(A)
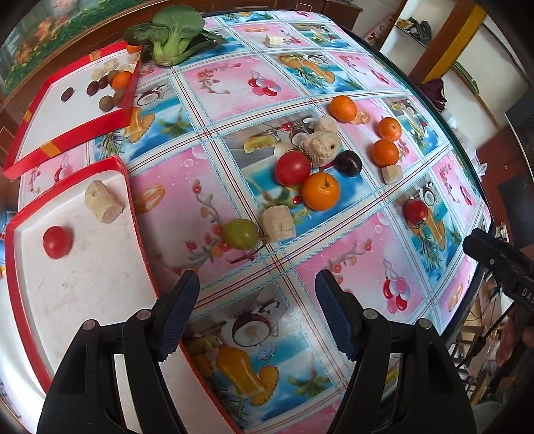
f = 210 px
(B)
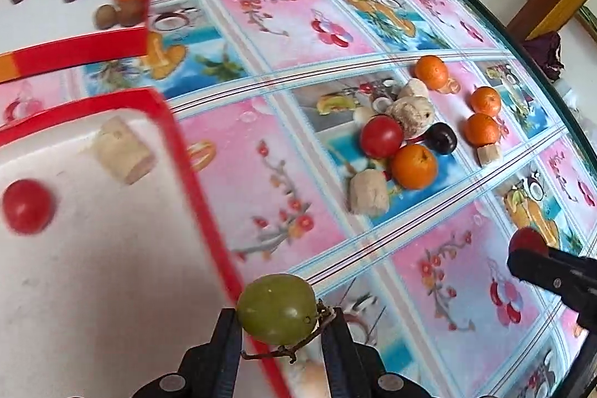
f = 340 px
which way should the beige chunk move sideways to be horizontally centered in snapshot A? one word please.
right

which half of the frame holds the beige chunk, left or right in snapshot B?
left

